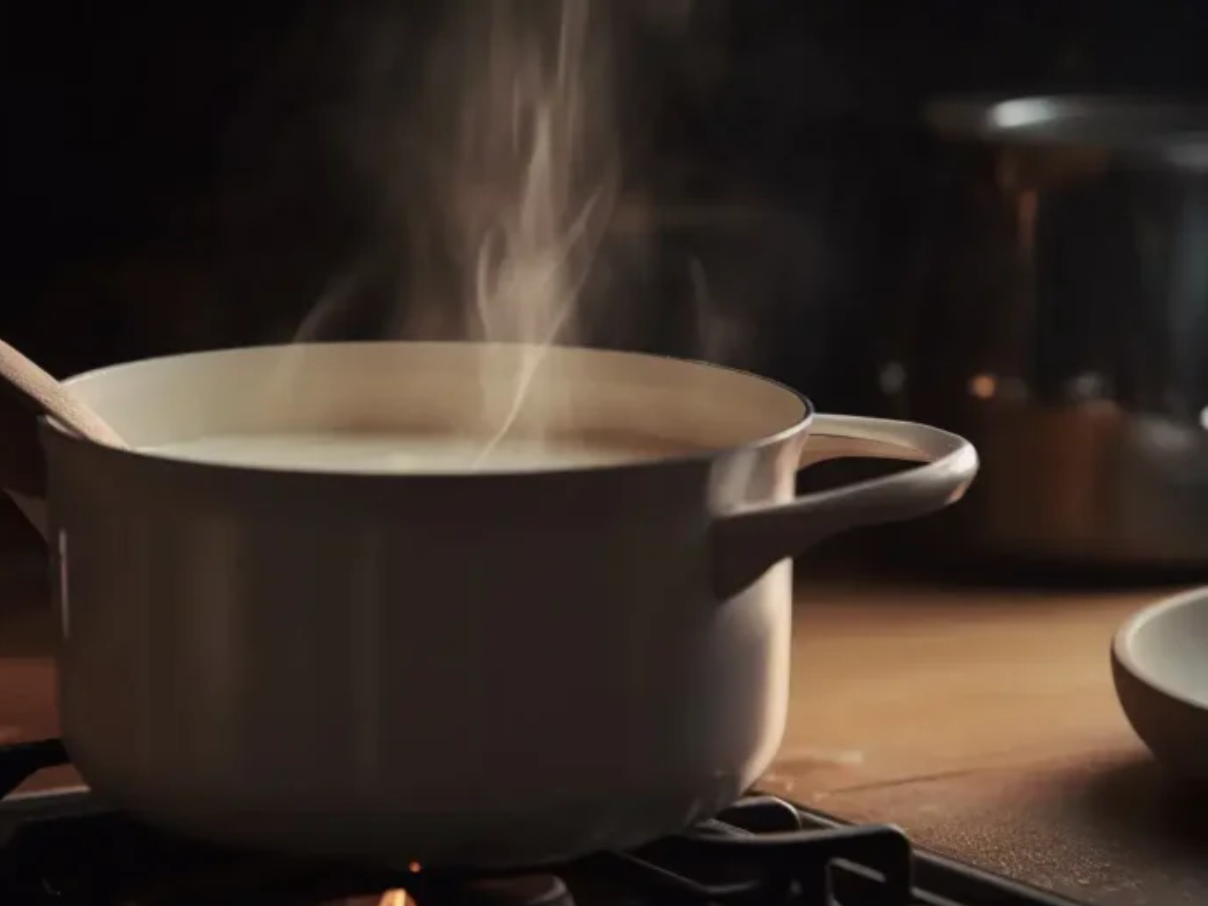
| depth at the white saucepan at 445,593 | 973 millimeters |
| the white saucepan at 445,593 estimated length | 231 millimeters |
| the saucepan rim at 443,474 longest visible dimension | 201 millimeters |
